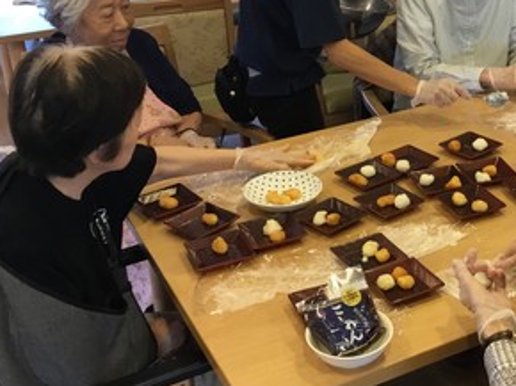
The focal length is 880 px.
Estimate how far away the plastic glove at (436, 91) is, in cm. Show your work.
Endpoints: (410, 99), (469, 96)
True size ≈ 15.5 cm
Apparent size = √((469 − 410)² + (99 − 96)²) = 59 px
Distance = focal length × true size / apparent size = 880 × 15.5 / 59 = 231.2 cm
